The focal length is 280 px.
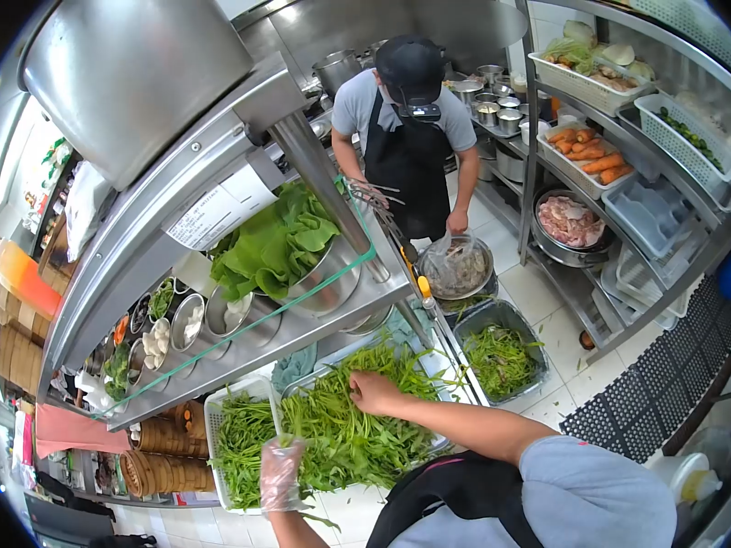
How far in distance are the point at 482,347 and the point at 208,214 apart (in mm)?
1205

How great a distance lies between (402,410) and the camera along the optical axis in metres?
0.47

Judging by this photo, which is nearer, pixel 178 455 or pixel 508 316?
pixel 178 455

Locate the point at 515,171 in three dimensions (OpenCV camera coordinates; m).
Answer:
(0.777, -0.541, 1.249)

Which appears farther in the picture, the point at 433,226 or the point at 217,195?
the point at 433,226

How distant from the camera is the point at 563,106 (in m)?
0.90

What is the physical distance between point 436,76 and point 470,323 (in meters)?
0.99

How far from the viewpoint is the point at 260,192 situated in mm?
242

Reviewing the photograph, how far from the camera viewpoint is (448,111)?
2.593 feet

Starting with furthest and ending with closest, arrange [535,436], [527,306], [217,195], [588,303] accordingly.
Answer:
[527,306]
[588,303]
[535,436]
[217,195]

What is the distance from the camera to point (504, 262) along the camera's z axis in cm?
166.0

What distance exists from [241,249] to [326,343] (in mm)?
626

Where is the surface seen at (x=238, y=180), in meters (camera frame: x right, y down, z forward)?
(-0.114, -0.084, 0.223)

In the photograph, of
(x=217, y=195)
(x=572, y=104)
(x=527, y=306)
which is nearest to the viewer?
(x=217, y=195)

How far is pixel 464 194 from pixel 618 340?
943 millimetres

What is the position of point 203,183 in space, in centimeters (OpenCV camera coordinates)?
(-13.9, -7.8, 20.4)

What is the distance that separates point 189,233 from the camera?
241 millimetres

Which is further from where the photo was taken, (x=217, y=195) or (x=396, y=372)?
(x=396, y=372)

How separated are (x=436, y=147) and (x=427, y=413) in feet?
2.79

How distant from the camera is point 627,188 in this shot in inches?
22.97

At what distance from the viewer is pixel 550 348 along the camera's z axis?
1.29 meters

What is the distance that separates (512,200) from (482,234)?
1.051ft

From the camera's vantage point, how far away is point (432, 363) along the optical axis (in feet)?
2.45
